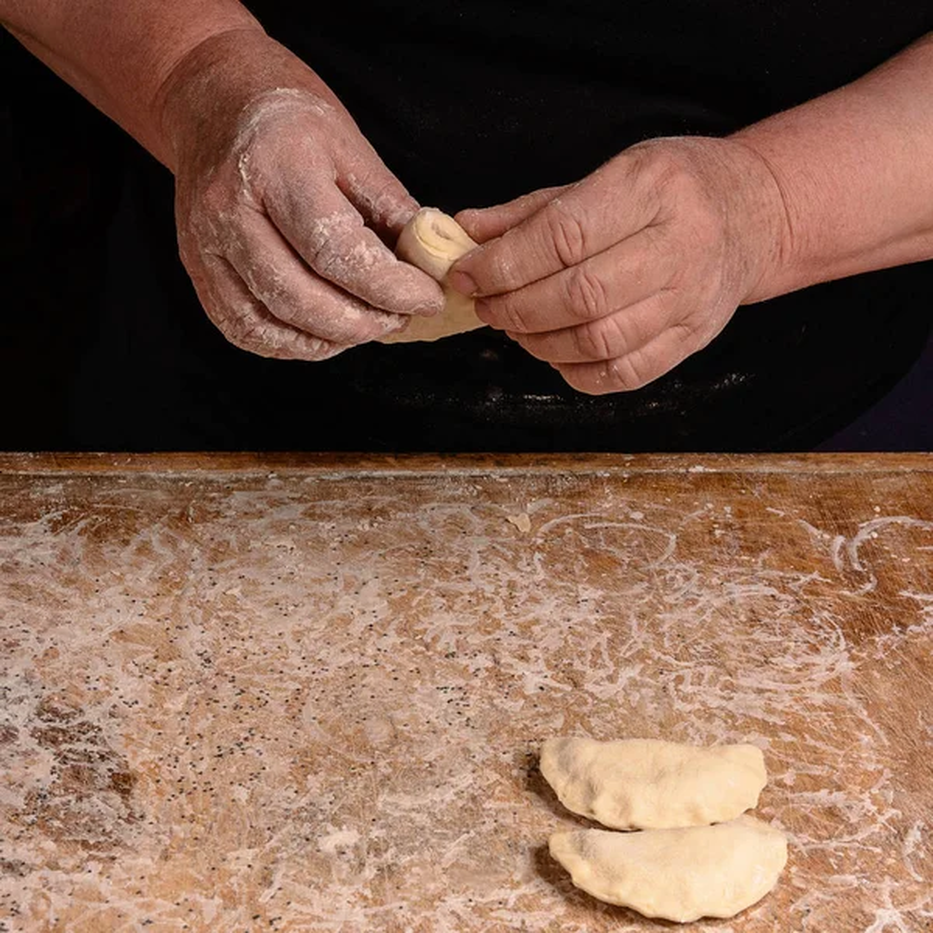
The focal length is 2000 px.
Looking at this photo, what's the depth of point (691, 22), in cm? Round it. 99
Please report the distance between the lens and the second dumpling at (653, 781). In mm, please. 817
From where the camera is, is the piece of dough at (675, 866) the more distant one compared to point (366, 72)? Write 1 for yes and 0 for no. 0
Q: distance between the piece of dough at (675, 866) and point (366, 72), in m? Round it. 0.45
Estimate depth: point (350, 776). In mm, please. 827
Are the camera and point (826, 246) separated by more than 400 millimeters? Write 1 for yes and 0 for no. 1
